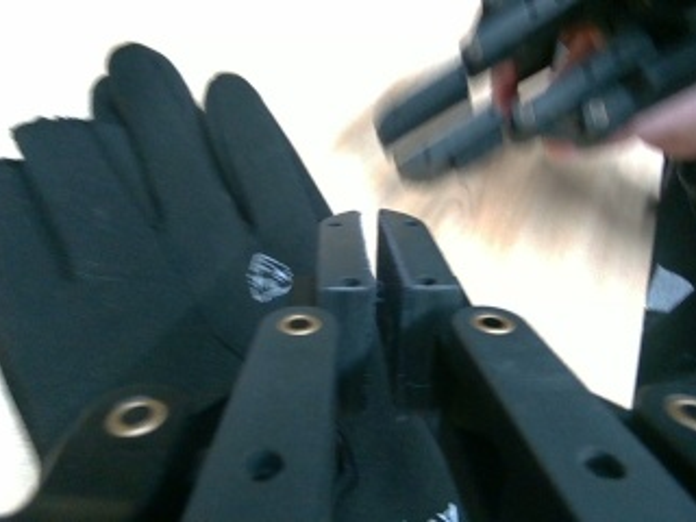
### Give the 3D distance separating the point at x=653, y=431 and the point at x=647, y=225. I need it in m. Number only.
0.294

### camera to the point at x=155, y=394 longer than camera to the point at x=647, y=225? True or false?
False

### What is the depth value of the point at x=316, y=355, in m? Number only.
0.069

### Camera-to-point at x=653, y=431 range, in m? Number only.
0.057

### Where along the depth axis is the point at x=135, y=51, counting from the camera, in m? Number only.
0.182

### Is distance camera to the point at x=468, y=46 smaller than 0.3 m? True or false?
True

